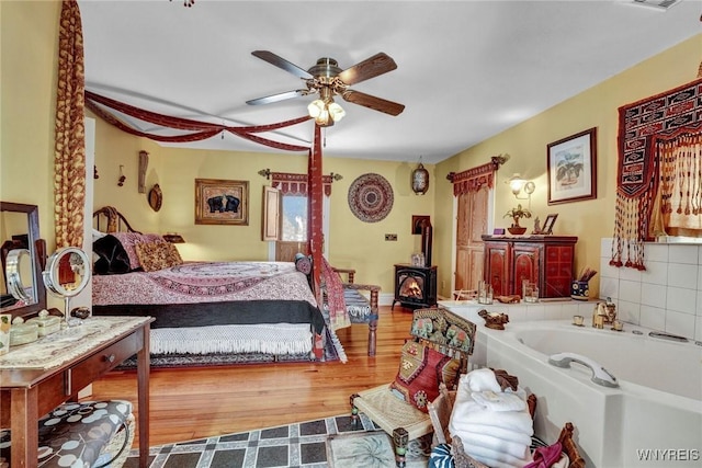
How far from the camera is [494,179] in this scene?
4.00 metres

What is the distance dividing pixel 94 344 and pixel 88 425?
13.6 inches

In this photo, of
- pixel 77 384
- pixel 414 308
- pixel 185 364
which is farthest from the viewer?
pixel 414 308

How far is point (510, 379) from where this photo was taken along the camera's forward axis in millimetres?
1617

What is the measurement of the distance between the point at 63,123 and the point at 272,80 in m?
1.54

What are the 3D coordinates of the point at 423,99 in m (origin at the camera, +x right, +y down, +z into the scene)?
(0.71, -1.30, 3.02)

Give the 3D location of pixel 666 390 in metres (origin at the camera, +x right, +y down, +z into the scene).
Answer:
(1.90, 0.94, 1.88)

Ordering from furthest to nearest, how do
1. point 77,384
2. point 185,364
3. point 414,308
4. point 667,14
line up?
point 414,308 → point 185,364 → point 667,14 → point 77,384

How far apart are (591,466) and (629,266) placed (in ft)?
5.59

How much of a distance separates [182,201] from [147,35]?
3251 millimetres

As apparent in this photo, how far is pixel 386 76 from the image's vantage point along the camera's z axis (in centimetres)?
257

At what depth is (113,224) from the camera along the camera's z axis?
348 centimetres

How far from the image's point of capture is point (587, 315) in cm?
248

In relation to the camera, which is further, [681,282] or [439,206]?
[439,206]

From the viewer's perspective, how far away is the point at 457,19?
1.88 m

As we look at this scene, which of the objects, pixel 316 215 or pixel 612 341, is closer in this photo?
pixel 612 341

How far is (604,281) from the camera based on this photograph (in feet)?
8.39

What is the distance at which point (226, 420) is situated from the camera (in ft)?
6.72

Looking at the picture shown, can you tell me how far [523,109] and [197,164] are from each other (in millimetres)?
4582

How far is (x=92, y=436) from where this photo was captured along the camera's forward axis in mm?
1192

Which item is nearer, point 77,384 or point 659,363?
point 77,384

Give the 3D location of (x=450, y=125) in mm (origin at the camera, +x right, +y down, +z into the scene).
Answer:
(1186, -1297, 3729)

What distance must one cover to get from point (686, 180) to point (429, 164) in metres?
3.89
